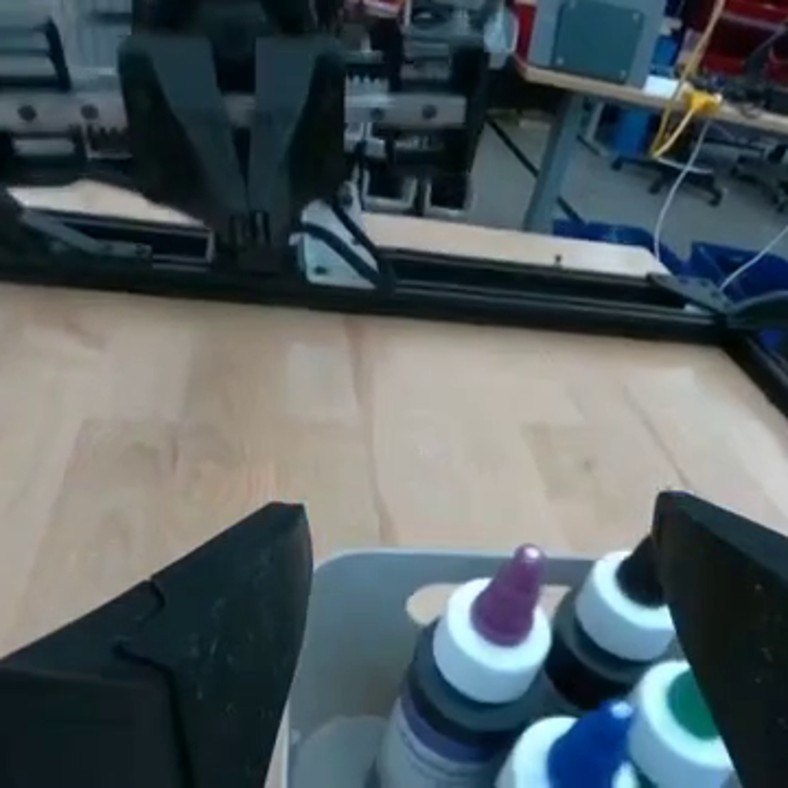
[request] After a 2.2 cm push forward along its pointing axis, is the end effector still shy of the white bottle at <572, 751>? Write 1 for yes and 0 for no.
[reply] 0
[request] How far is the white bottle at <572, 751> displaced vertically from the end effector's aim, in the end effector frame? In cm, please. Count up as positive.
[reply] -5.9
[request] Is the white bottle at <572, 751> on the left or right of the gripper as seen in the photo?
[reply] right
